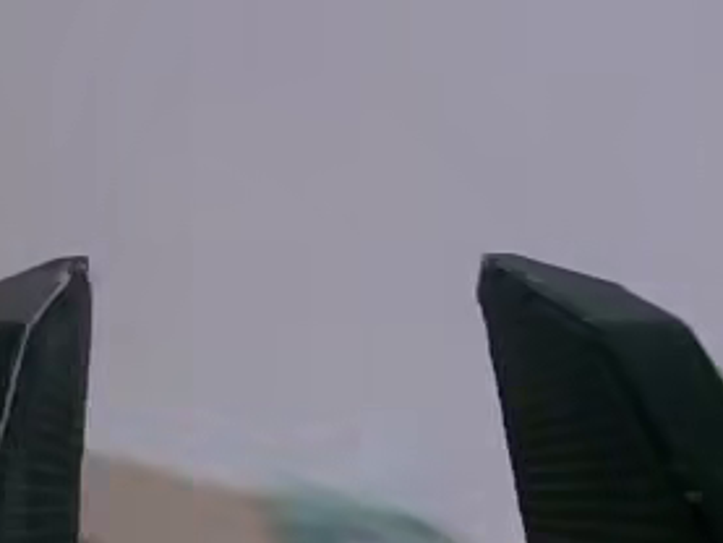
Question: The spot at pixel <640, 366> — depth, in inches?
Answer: approximately 3.0in

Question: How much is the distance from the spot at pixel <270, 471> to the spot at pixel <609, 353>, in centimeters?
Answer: approximately 65.4cm

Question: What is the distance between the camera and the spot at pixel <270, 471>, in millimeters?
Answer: approximately 714mm

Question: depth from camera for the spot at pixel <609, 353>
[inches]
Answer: approximately 3.0in

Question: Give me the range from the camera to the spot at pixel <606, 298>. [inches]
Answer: approximately 3.4in

